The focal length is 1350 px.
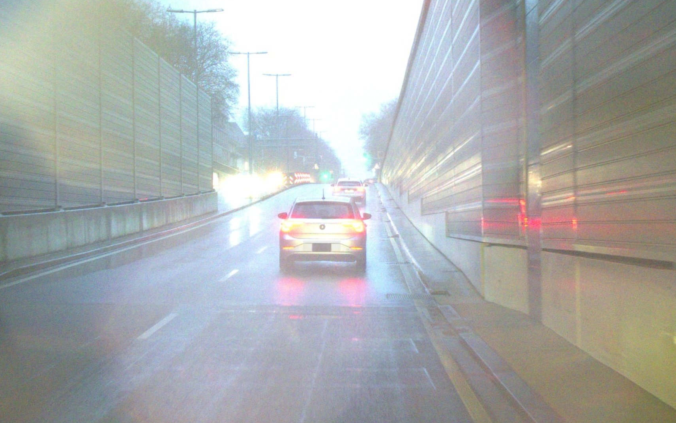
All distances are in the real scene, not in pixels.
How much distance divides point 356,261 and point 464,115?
339 cm

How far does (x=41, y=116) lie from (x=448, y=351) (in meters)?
15.6

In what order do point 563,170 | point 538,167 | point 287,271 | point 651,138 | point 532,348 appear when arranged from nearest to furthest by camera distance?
1. point 651,138
2. point 532,348
3. point 563,170
4. point 538,167
5. point 287,271

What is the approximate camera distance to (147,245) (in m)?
34.2

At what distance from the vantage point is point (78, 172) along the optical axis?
100ft

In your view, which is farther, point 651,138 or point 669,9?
point 651,138

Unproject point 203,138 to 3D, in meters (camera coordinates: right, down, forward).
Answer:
(-5.20, -2.82, 52.40)

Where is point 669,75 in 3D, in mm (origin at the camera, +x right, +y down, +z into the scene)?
(2348, -956, 9600)

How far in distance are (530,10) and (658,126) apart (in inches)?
278

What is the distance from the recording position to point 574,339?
13.8 metres

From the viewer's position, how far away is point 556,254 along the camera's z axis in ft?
49.9

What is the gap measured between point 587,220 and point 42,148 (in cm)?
1683

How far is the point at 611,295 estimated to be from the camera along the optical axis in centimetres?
1190

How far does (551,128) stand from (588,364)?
396cm

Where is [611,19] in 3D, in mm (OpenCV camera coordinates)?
(2362, -1644, 11696)

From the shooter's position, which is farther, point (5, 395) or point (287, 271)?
point (287, 271)

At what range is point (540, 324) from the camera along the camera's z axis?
1570cm

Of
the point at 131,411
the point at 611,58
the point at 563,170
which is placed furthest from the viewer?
the point at 563,170

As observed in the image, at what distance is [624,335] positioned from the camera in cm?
1130

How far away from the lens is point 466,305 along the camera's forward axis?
18.8 meters

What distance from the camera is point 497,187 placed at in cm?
1883

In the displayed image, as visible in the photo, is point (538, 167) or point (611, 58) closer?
point (611, 58)

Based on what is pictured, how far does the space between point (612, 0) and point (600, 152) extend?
4.58 ft
